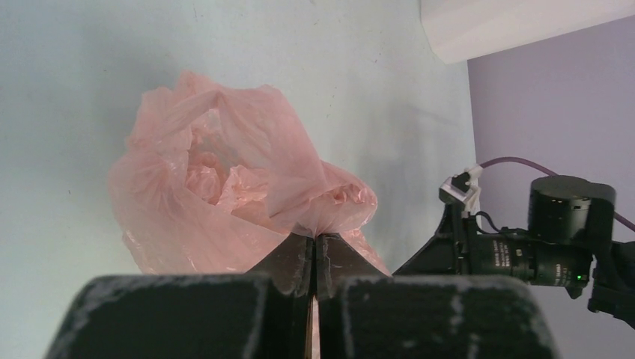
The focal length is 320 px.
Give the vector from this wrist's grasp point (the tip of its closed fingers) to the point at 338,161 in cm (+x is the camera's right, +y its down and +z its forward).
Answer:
(2.7, -4.3, 27.2)

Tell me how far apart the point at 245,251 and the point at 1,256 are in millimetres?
164

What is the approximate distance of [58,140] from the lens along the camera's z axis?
0.739 feet

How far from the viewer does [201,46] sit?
12.10 inches

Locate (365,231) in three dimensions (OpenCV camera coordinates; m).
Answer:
(0.063, 0.070, 0.443)

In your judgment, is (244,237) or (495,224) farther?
(495,224)

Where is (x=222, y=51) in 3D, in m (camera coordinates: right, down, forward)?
(-0.097, -0.130, 0.321)

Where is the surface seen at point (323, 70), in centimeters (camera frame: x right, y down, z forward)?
(0.6, -14.5, 42.1)

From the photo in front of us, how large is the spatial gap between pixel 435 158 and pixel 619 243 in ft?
1.036

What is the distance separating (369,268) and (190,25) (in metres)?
0.308

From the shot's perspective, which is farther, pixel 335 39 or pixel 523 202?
pixel 523 202

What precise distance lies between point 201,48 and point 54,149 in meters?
0.152

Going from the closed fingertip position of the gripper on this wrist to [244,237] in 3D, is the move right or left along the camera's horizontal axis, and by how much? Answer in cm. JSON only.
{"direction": "left", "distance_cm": 3.7}

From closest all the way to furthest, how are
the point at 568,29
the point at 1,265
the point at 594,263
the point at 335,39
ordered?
the point at 1,265
the point at 594,263
the point at 335,39
the point at 568,29

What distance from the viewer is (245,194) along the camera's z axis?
0.587 feet

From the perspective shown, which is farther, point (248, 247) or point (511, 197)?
point (511, 197)

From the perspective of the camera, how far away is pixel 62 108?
22.8 cm

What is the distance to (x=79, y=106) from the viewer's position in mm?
235

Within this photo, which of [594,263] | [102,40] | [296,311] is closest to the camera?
[296,311]

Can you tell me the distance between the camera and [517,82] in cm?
74.5

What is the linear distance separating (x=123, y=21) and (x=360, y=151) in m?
0.305

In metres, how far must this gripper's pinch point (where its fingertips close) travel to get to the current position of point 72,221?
0.190

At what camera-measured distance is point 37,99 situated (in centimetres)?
21.9

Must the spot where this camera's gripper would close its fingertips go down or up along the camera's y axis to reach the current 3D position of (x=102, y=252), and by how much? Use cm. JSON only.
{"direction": "down", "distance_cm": 3.5}

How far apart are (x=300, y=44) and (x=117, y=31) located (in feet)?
0.666

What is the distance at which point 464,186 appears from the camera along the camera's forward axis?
1.333 ft

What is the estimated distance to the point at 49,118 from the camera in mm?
223
